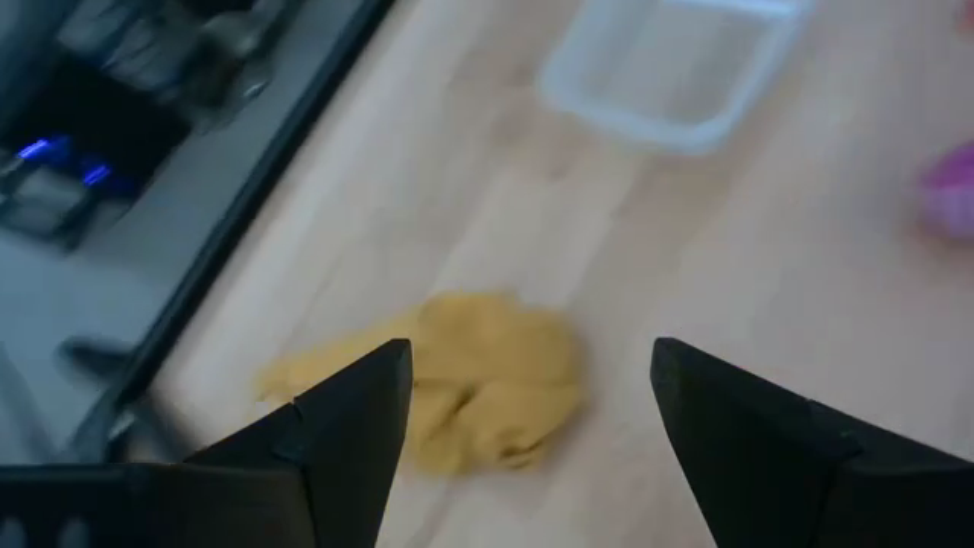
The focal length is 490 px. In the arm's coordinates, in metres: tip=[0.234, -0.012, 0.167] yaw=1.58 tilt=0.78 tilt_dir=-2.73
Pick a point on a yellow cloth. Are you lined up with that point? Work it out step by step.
Yellow cloth: pixel (498, 395)
Where the gripper would land if lowered straight down: (631, 420)
Gap right in the picture ≈ -0.059 m
Gap up in the picture ≈ 0.012 m
Picture right, in the arm's axes = (cos(yaw), sin(yaw)) = (cos(1.58), sin(1.58)) = (-0.009, 1.000)
Picture up, in the arm's axes = (-sin(yaw), cos(yaw)) = (-1.000, -0.009)
Move = gap right × picture right + gap up × picture up = -0.059 × (-0.009, 1.000) + 0.012 × (-1.000, -0.009) = (-0.011, -0.059) m
Goal = tip + move = (0.234, -0.012) + (-0.011, -0.059) = (0.223, -0.071) m
Distance to move = √((-0.011)² + (-0.059)²) = 0.060 m
Lined up (within 0.02 m)? 0.060 ≥ 0.02, so no
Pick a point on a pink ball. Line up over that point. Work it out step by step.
Pink ball: pixel (948, 181)
Where the gripper would land if lowered straight down: (631, 420)
Gap right in the picture ≈ 0.152 m
Gap up in the picture ≈ 0.095 m
Picture right, in the arm's axes = (cos(yaw), sin(yaw)) = (cos(1.58), sin(1.58)) = (-0.009, 1.000)
Picture up, in the arm's axes = (-sin(yaw), cos(yaw)) = (-1.000, -0.009)
Move = gap right × picture right + gap up × picture up = 0.152 × (-0.009, 1.000) + 0.095 × (-1.000, -0.009) = (-0.096, 0.151) m
Goal = tip + move = (0.234, -0.012) + (-0.096, 0.151) = (0.138, 0.139) m
Distance to move = √((-0.096)² + 0.151²) = 0.179 m
Lined up to begin with (within 0.02 m)? 0.179 ≥ 0.02, so no
